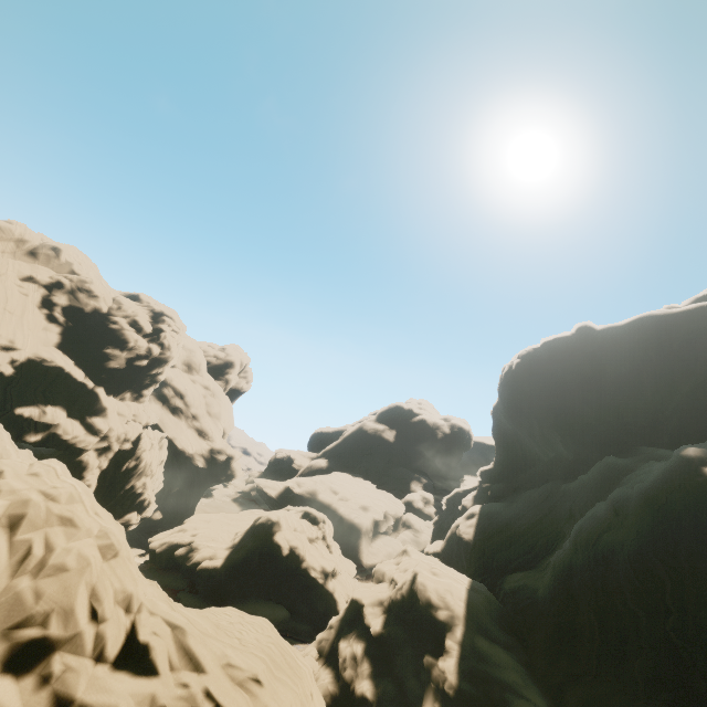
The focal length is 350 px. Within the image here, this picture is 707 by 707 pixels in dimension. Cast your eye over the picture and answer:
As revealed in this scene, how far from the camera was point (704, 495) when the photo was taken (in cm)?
2302

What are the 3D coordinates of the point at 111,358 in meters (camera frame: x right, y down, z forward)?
(-35.60, 0.73, 51.91)

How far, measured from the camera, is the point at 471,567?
141ft

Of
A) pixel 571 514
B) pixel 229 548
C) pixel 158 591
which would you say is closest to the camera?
pixel 158 591

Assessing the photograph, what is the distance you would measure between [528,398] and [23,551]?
5455 cm

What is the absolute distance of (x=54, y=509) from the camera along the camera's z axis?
1320cm

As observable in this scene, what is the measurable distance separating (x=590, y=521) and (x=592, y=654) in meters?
9.03

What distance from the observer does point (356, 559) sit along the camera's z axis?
70938 millimetres

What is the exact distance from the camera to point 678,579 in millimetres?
22016

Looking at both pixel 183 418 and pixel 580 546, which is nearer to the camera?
pixel 580 546

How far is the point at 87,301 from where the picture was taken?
53.9 metres

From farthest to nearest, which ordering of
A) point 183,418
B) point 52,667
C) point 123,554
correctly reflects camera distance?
point 183,418 > point 123,554 > point 52,667

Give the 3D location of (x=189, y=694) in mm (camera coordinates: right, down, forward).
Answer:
(-5079, 10552, 10945)

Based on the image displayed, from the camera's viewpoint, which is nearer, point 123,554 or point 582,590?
point 123,554

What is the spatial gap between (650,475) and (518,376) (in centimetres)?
2522

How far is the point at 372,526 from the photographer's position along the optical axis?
77938mm

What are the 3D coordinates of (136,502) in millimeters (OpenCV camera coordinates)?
(-33140, 22684, 53969)

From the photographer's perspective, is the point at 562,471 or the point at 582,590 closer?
the point at 582,590

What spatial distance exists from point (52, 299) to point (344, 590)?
5653 cm

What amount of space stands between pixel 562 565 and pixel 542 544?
10239 mm

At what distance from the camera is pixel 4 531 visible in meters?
12.0

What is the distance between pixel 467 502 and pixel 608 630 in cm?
3170

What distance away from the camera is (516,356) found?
57.5 meters
